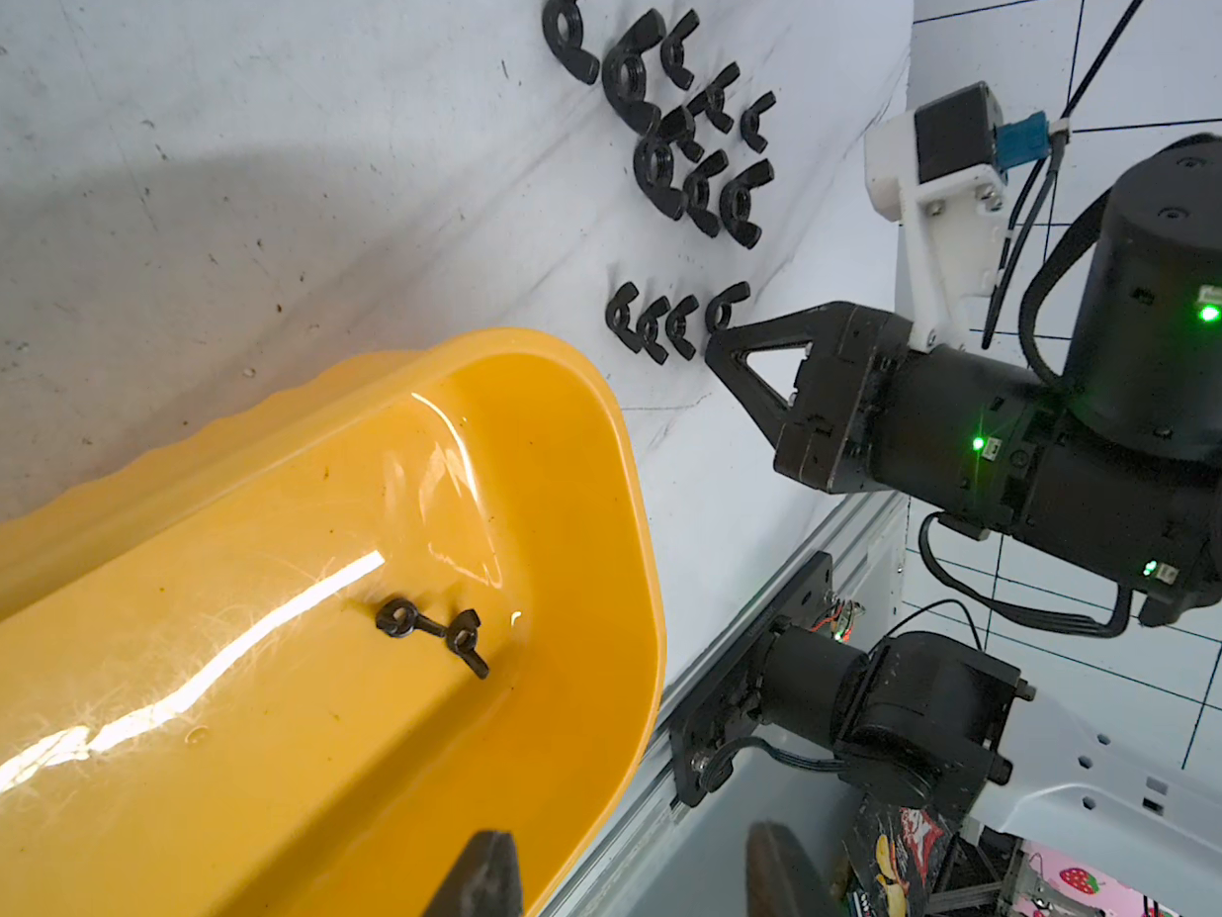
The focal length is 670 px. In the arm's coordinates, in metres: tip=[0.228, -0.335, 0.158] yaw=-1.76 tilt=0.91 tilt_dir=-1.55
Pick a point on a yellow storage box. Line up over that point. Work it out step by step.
Yellow storage box: at (207, 805)
Spot straight below the gripper: (211, 584)
Offset right in the picture ≈ -0.009 m
Offset up in the picture ≈ -0.063 m
Picture right, in the arm's axes = (cos(yaw), sin(yaw)) = (cos(-1.76), sin(-1.76)) = (-0.188, -0.982)
Picture up, in the arm's axes = (-sin(yaw), cos(yaw)) = (0.982, -0.188)
Move = offset right * picture right + offset up * picture up = -0.009 * (-0.188, -0.982) + (-0.063) * (0.982, -0.188) = (-0.060, 0.021) m
New position = tip + move = (0.228, -0.335) + (-0.060, 0.021) = (0.168, -0.314) m
Length of the move = sqrt((-0.060)^2 + 0.021^2) = 0.064 m
Lined up already (within 0.02 m)? 0.064 >= 0.02, so no
